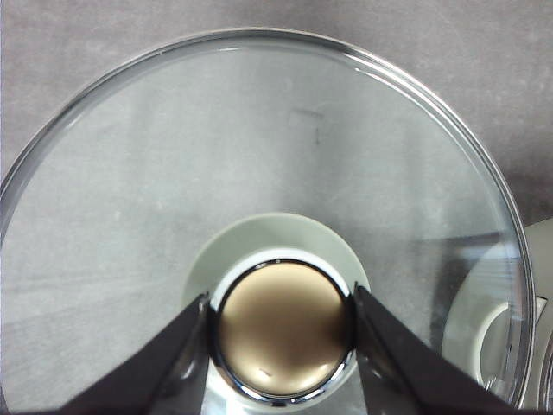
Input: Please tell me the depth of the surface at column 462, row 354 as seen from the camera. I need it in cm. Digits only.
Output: 32.4
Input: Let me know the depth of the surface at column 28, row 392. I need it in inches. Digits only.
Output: 12.8
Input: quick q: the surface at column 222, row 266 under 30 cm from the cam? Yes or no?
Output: yes
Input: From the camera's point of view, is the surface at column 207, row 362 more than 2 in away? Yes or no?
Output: yes
